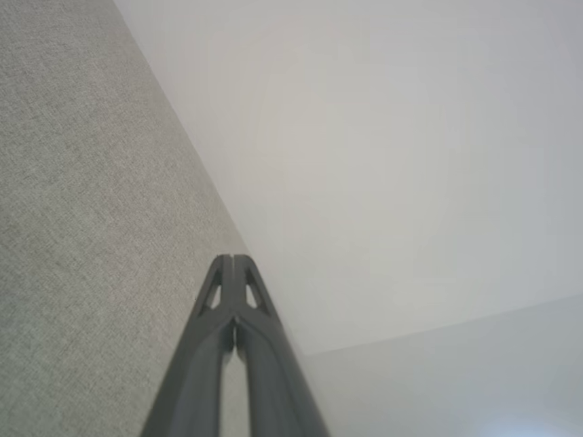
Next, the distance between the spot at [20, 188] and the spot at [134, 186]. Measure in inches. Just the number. 4.0
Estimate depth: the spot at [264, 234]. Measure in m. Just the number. 0.681
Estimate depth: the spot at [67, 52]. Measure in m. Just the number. 0.230
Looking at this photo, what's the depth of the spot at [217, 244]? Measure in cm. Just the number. 37.4
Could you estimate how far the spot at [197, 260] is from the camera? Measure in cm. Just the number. 31.4
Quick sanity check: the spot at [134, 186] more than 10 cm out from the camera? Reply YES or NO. YES
